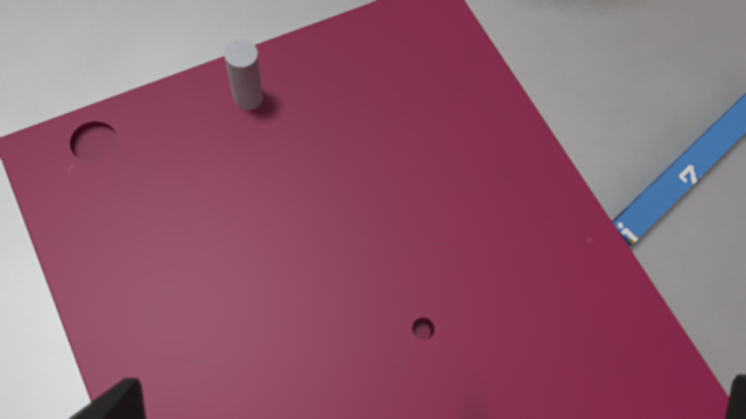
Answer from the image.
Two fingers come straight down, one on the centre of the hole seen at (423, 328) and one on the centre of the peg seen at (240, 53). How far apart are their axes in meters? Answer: 0.08
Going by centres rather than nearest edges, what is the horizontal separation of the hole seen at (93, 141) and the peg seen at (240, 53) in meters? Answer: 0.04
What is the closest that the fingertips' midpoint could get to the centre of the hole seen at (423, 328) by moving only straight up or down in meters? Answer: 0.02
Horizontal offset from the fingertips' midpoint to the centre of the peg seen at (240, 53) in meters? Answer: 0.09
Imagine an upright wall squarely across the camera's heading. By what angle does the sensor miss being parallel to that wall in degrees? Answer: 69
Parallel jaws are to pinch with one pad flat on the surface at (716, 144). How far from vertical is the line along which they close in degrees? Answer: 0
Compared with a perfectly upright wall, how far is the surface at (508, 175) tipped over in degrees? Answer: 90
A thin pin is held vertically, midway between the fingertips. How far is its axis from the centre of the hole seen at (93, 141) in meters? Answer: 0.11
